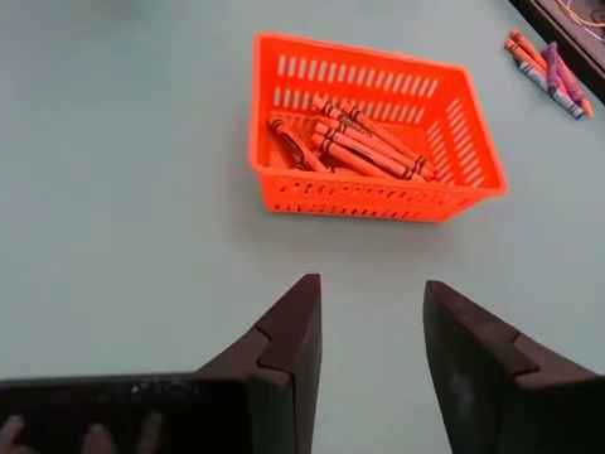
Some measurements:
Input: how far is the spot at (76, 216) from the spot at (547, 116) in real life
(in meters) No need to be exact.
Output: 0.39m
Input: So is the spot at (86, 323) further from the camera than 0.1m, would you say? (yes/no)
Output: Yes
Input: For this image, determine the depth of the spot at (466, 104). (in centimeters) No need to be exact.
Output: 27cm
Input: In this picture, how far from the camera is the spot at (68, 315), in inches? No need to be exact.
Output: 8in
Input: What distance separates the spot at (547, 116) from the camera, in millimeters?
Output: 364mm
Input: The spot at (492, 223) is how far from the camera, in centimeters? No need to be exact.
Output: 29cm
